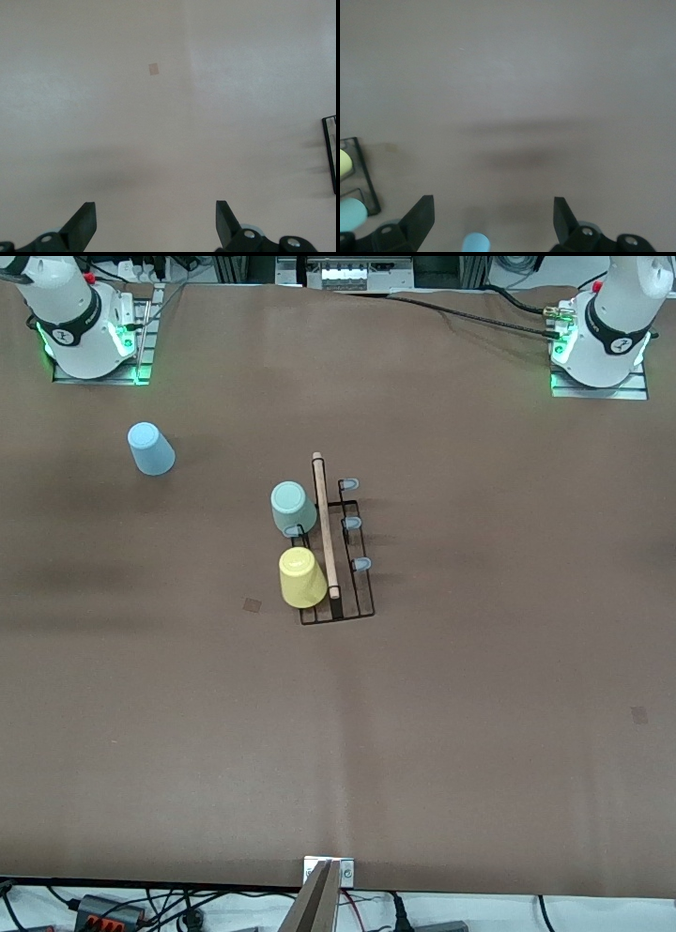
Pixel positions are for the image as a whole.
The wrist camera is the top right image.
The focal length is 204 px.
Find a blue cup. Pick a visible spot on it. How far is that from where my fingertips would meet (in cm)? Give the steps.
Where the fingertips would meet: at (496, 200), depth ≈ 16.4 cm
Blue cup: at (475, 243), depth ≈ 54.0 cm
Ahead = object depth − fingertip depth = 54.0 − 16.4 = 37.6 cm
Right of the fingertips ≈ -7.9 cm
Down from the fingertips ≈ 25.3 cm
Straight-line distance = √(ahead² + right² + down²) = √(37.6² + (-7.9)² + 25.3²) = 46.0 cm
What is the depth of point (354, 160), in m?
0.554
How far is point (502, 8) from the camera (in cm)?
48.3
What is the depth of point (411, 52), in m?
0.506
